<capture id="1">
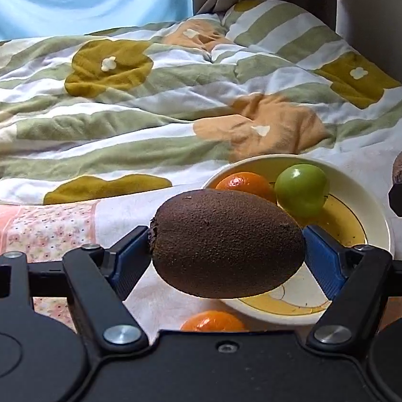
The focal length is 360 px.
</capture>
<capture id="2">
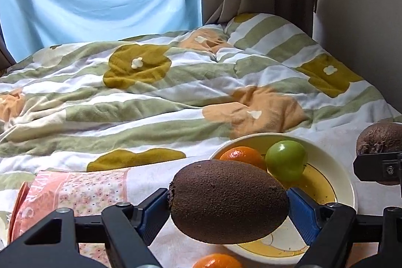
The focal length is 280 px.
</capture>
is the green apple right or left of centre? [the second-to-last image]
right
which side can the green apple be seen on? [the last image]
right
